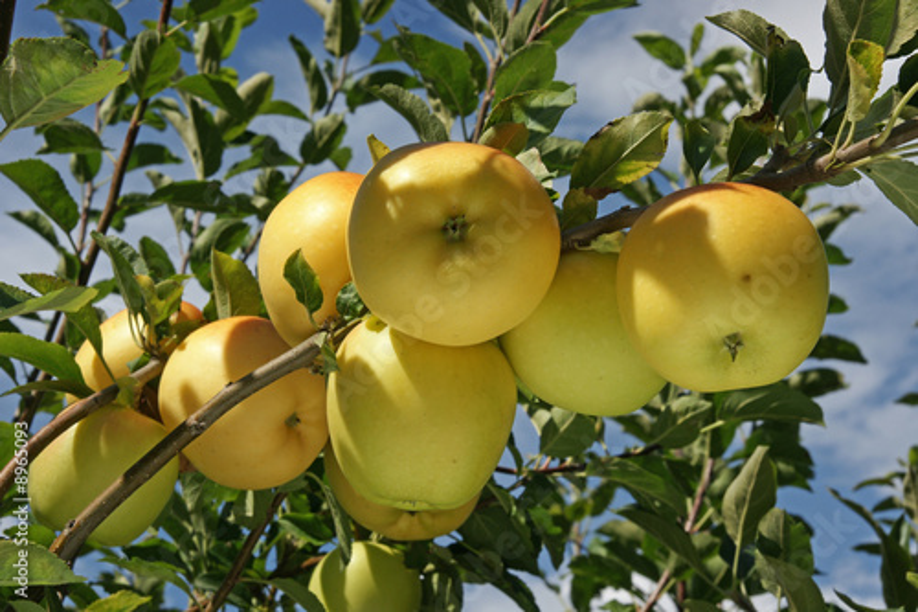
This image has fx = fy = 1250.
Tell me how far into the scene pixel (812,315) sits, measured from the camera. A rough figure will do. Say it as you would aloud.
four hundred thirty-seven millimetres
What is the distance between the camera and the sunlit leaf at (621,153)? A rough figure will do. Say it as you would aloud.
four hundred eighty-five millimetres
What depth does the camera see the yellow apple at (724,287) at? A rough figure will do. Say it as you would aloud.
four hundred thirty millimetres
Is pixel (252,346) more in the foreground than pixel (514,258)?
nope
